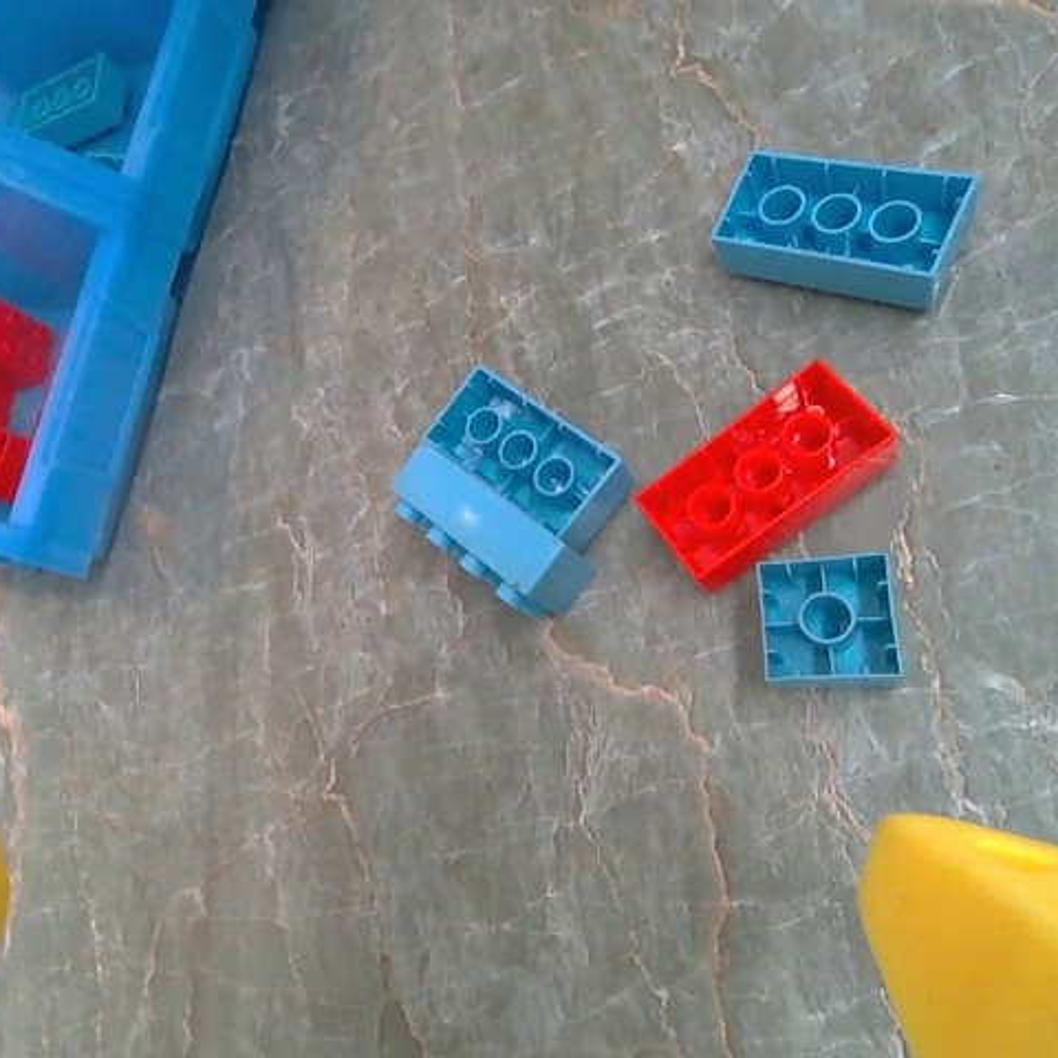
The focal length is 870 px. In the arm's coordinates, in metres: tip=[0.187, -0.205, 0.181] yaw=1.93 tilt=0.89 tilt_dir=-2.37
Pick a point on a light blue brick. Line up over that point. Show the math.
Light blue brick: at (858, 230)
Where the gripper would land: (718, 843)
Error right in the picture ≈ 0.063 m
Error up in the picture ≈ 0.164 m
Picture right, in the arm's axes = (cos(yaw), sin(yaw)) = (cos(1.93), sin(1.93)) = (-0.352, 0.936)
Picture up, in the arm's axes = (-sin(yaw), cos(yaw)) = (-0.936, -0.352)
Move = error right × picture right + error up × picture up = 0.063 × (-0.352, 0.936) + 0.164 × (-0.936, -0.352) = (-0.176, 0.001) m
Goal = tip + move = (0.187, -0.205) + (-0.176, 0.001) = (0.011, -0.204) m
Length of the move = √((-0.176)² + 0.001²) = 0.176 m
Already lined up (within 0.02 m)? 0.176 ≥ 0.02, so no
